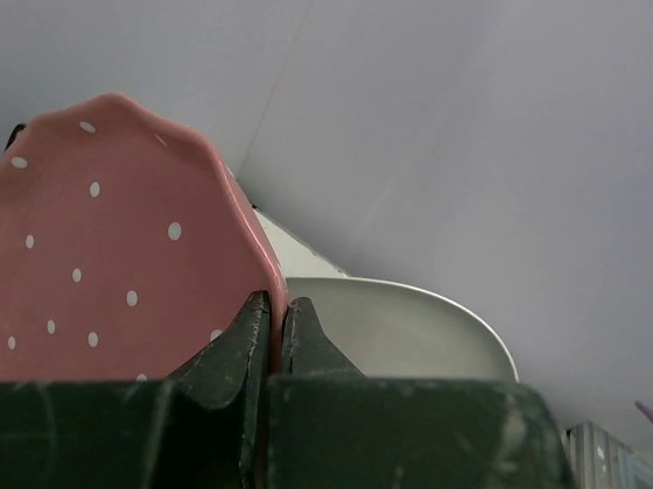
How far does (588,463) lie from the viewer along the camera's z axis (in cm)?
71.4

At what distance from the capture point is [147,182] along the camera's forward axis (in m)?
0.177

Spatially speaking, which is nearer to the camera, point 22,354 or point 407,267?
point 22,354

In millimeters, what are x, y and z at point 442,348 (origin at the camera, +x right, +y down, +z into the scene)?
(94, 85, 376)

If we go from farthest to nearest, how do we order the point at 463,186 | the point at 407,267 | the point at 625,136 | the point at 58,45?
the point at 407,267 > the point at 463,186 > the point at 625,136 > the point at 58,45

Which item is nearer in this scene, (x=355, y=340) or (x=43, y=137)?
(x=43, y=137)

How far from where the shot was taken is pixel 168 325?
170 millimetres

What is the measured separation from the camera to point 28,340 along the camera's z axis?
208mm

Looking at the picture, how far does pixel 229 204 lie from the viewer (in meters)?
0.153

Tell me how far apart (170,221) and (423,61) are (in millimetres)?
566

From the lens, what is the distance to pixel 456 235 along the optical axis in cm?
74.0

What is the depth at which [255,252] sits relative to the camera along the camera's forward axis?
0.475 feet

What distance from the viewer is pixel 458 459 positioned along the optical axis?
3.1cm

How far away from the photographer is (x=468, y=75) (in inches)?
24.82

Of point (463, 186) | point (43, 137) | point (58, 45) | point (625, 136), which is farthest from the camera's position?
point (463, 186)

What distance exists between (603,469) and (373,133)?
2.073 ft

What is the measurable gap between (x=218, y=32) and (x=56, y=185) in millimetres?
400

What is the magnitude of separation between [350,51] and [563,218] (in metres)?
0.388

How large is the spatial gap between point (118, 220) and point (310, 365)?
0.133m

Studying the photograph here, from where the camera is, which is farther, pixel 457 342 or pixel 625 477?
pixel 625 477

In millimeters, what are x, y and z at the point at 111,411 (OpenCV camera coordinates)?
(-16, 12, 32)

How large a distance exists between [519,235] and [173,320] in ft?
2.084

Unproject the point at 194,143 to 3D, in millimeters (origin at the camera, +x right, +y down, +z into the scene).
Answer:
(-47, -36, 160)
